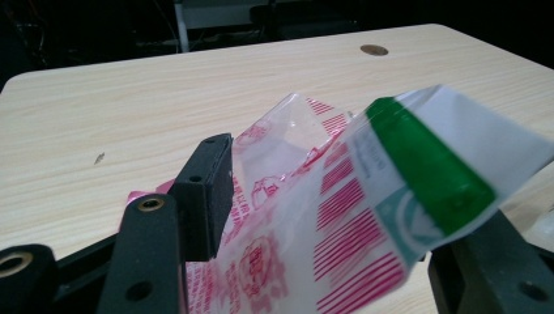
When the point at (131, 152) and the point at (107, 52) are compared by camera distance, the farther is the point at (107, 52).
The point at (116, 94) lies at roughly 0.355 m from the camera.
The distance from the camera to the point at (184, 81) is 0.386 m.
